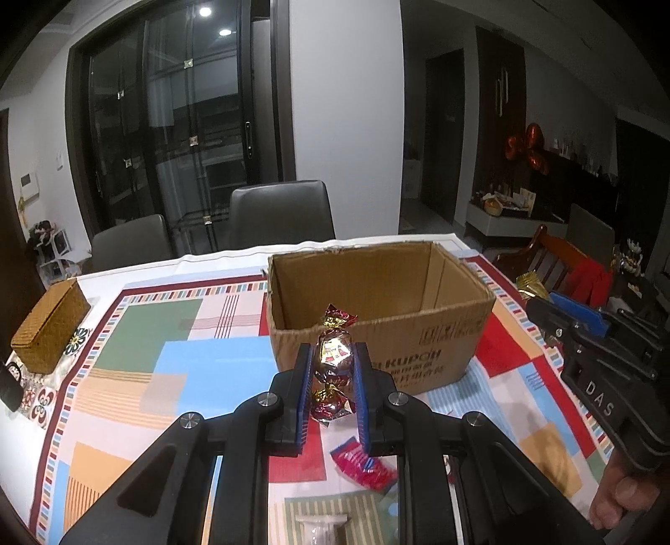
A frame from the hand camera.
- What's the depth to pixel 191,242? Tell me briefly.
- It's about 1.55 m away.
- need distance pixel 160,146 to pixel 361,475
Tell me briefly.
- Looks like 1.75 m.
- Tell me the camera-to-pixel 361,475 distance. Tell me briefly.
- Close to 0.20 m.
